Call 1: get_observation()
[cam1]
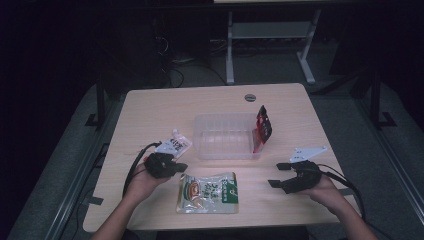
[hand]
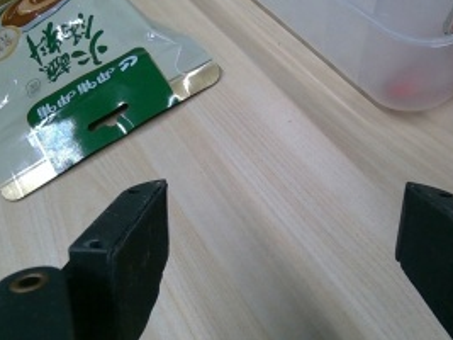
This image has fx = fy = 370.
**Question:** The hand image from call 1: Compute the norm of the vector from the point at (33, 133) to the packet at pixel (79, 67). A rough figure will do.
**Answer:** 5 centimeters

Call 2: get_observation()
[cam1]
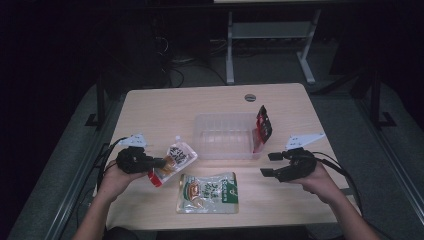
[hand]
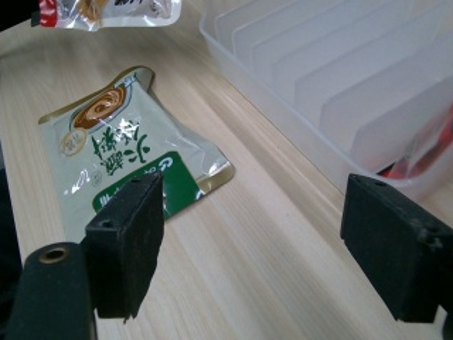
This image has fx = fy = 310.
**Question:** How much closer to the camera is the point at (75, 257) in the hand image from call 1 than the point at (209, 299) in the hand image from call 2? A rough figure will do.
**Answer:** 11 centimeters

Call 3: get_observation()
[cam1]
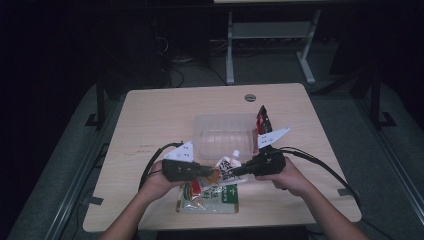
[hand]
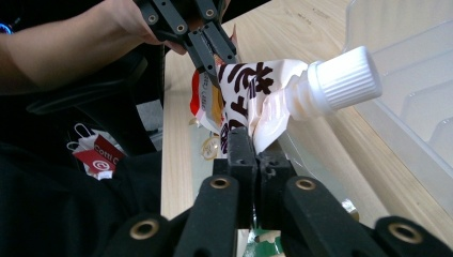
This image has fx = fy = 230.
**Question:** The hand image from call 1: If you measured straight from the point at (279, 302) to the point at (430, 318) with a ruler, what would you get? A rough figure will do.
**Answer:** 5 centimeters

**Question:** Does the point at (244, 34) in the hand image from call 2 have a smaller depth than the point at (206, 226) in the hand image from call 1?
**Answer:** No

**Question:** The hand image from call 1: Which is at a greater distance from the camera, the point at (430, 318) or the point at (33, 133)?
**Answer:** The point at (33, 133)

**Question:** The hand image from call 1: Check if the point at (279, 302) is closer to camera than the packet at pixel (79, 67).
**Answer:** Yes

